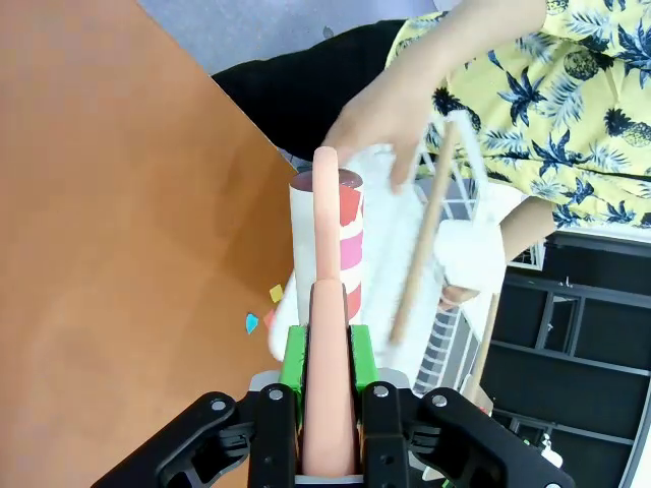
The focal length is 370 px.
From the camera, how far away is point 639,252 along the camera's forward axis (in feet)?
11.459

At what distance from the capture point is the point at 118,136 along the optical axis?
13.66 inches

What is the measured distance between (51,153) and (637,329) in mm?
5036

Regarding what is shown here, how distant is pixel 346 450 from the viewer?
3.73 inches

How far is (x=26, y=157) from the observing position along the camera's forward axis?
0.271 meters

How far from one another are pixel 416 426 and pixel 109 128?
397 millimetres

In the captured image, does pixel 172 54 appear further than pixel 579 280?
No

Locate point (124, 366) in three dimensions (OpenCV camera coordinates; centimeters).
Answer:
(-23.5, 13.7, 37.8)

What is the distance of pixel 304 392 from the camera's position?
114 millimetres

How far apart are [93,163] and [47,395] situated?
0.855 feet

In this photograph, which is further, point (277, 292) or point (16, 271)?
point (277, 292)

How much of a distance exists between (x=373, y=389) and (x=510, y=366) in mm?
4907

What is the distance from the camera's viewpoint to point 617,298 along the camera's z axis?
3.522m

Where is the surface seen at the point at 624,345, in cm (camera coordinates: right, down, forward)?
(355.4, 112.0, 322.3)

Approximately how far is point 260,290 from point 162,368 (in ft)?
0.600

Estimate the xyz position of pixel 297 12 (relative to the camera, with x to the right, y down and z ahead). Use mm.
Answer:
(-127, -1158, 1538)

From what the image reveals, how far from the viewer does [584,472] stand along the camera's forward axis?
2.849 meters

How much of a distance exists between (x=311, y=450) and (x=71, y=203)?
0.356 m

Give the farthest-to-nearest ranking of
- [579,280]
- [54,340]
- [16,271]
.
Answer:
[579,280] > [54,340] > [16,271]

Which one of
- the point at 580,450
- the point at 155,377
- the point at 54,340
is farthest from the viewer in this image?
the point at 580,450

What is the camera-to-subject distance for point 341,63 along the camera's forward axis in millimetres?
573

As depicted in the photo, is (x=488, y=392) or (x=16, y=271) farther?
(x=488, y=392)

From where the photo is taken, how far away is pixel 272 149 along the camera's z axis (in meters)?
0.518
